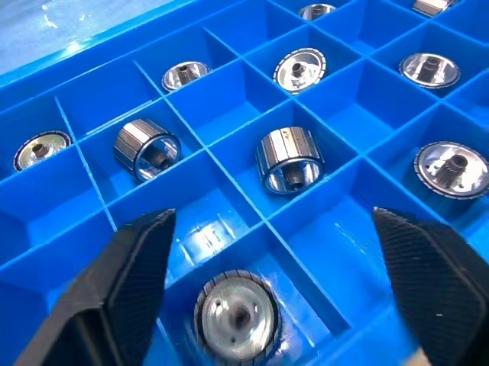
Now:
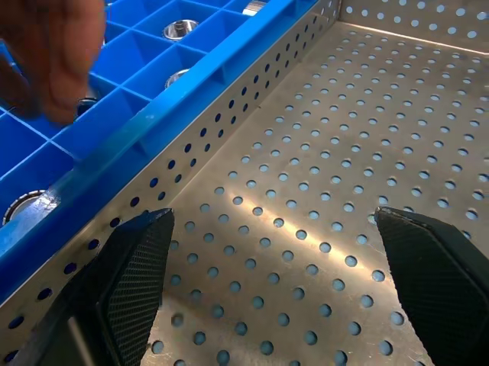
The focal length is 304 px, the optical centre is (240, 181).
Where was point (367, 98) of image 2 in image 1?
out of view
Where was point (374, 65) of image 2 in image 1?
out of view
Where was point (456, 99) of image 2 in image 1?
out of view
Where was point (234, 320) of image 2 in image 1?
out of view
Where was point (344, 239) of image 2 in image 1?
out of view
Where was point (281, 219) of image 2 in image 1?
out of view
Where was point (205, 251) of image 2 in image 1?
out of view
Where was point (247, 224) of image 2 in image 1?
out of view
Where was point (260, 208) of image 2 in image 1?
out of view
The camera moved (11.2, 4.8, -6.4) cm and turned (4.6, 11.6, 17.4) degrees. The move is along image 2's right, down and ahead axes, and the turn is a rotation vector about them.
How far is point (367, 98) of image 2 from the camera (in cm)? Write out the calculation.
Match in image 1: out of view, so can't triangulate
Estimated depth ≈ 26.1 cm
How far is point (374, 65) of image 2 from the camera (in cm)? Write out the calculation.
Match in image 1: out of view, so can't triangulate
Estimated depth ≈ 28.5 cm
